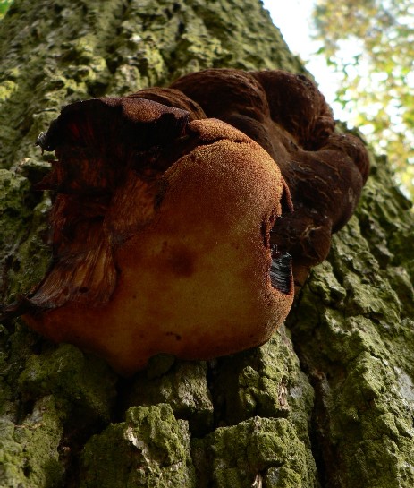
The spot at pixel (336,325) — depth in centimetres? Round it. Don't use digits.
=> fifty-one centimetres
The spot at pixel (10,108) nearer to the lens than the orange-brown fungus cap?
=> nope
Please verify whether the lens is less than 80 centimetres from the dark brown fungus lobe near (292,149).
=> yep
Can you tell if the spot at pixel (316,285) is more than 41 centimetres away from the camera?
=> yep
Quick one: depth of the spot at pixel (109,142) in centimetres? Round it. Don't use digits.
=> forty-three centimetres
